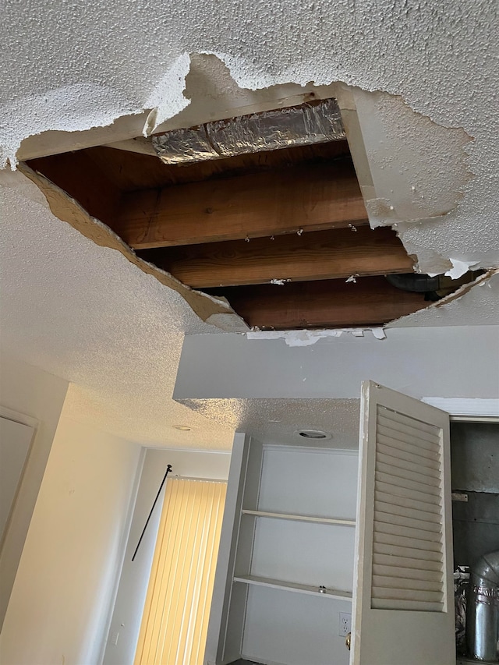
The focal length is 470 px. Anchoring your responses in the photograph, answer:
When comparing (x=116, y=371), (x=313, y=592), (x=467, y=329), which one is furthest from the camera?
(x=116, y=371)

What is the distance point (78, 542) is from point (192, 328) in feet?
9.94

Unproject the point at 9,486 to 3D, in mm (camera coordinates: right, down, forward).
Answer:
(-1225, 785, 2396)

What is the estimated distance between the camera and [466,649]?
1712mm

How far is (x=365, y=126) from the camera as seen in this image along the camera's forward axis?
2.75ft

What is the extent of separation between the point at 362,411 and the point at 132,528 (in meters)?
3.90

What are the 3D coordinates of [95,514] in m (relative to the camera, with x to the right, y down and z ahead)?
(-1.37, 1.62, 4.17)

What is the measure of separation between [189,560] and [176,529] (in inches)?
11.1

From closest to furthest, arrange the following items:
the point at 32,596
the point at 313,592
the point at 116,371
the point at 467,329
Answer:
the point at 467,329 < the point at 313,592 < the point at 116,371 < the point at 32,596

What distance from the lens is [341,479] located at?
246 centimetres

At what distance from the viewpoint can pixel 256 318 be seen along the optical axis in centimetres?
180

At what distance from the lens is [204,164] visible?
4.10ft

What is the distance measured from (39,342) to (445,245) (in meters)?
1.83

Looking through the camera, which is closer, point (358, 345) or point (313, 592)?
point (358, 345)

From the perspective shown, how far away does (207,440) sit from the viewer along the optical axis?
395 cm

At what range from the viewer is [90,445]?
163 inches

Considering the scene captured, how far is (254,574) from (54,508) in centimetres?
208

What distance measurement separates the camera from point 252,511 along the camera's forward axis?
2.35 metres

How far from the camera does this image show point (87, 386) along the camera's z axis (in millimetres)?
2857

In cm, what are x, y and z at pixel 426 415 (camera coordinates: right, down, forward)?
(56, 26, 149)

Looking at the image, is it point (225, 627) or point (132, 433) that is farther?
point (132, 433)

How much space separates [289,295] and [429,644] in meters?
1.16

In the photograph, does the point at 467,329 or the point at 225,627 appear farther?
the point at 225,627
